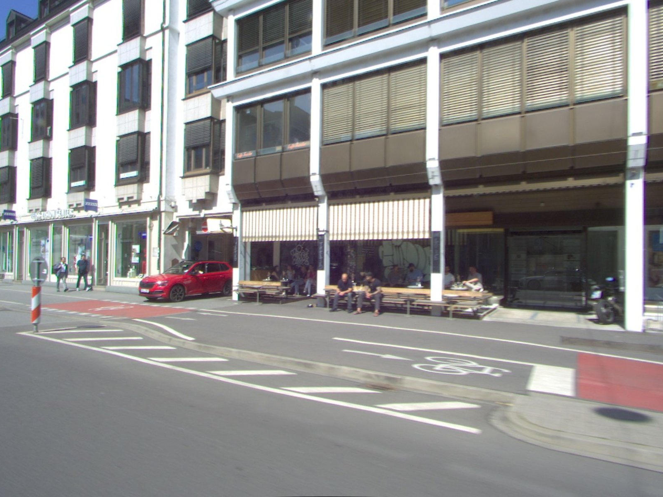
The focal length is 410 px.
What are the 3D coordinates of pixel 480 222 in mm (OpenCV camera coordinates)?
(5059, -843, 13897)

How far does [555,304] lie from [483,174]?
7.05 metres

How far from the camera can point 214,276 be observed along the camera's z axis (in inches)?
667

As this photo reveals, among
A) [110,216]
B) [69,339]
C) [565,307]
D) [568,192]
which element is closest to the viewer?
[69,339]

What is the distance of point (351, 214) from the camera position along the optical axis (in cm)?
1366

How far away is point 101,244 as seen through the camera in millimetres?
20729

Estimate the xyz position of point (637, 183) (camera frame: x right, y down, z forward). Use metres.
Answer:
(7.16, -1.47, 9.70)

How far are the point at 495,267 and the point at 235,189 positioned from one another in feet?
32.7

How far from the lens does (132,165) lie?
19.1 metres

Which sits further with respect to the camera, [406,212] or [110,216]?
[110,216]

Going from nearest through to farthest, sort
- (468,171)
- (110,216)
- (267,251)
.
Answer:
1. (468,171)
2. (110,216)
3. (267,251)

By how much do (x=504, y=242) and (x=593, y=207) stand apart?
2970 mm

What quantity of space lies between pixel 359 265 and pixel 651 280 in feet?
30.9

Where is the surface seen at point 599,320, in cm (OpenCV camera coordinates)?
(738, 191, 1130)

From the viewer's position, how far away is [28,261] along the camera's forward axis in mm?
24401

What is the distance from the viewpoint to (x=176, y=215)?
18.2 metres

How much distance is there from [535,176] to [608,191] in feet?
9.49

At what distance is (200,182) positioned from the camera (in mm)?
16886

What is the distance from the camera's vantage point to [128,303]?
47.6ft

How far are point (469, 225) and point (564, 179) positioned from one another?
393 cm

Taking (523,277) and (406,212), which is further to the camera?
(523,277)

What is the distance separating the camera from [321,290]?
13972mm

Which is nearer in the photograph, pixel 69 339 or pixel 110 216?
pixel 69 339
